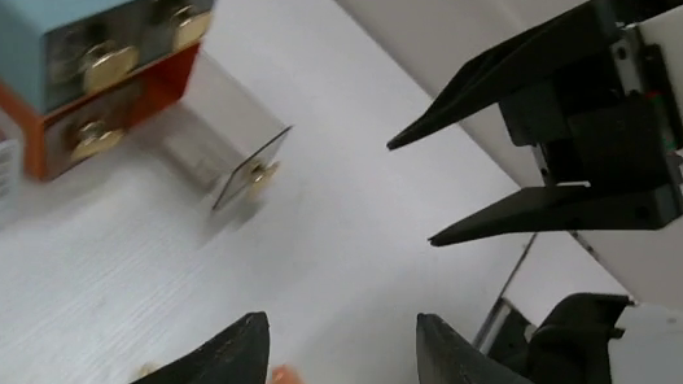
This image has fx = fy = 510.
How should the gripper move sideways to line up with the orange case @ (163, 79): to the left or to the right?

left

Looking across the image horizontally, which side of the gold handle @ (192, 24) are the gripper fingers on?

right

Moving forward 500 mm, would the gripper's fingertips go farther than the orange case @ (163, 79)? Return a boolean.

true

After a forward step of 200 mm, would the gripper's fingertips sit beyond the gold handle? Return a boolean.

false

